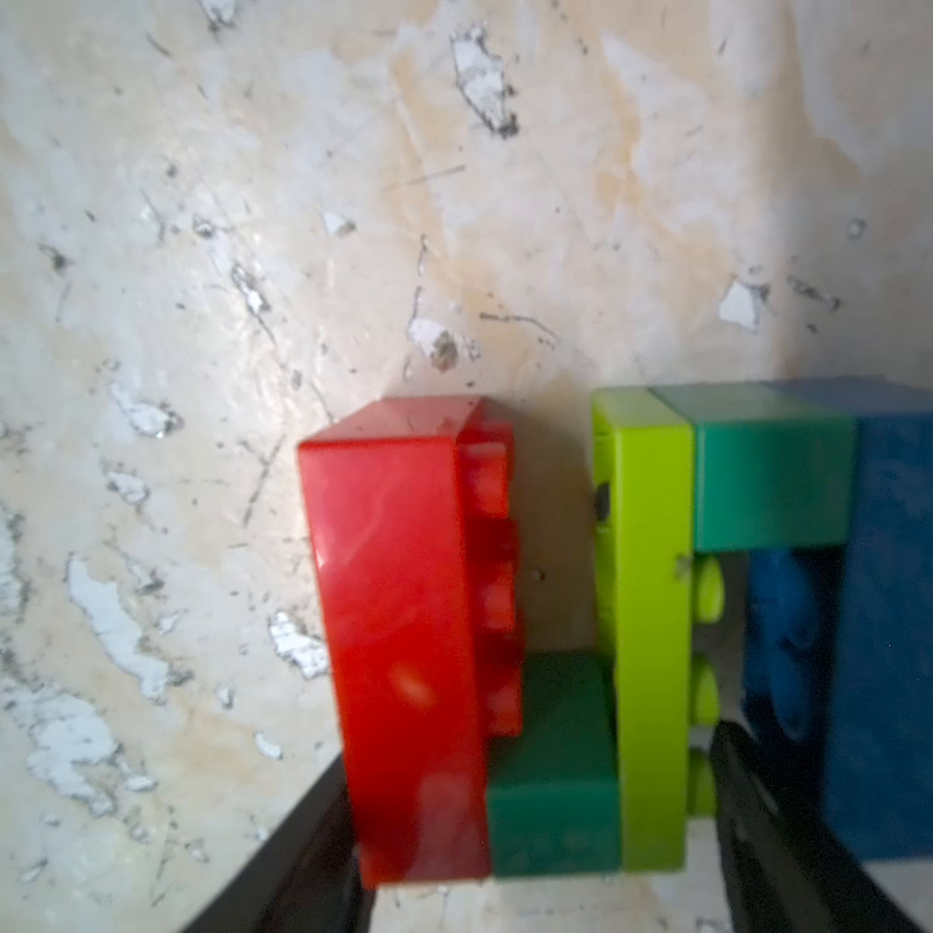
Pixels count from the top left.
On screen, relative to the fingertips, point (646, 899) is lower.
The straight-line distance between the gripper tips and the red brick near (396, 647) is 4.4 cm.
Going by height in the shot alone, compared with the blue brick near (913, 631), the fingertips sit lower.
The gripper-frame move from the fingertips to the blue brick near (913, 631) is 4.7 cm to the right, 4.0 cm up and 1.3 cm back.
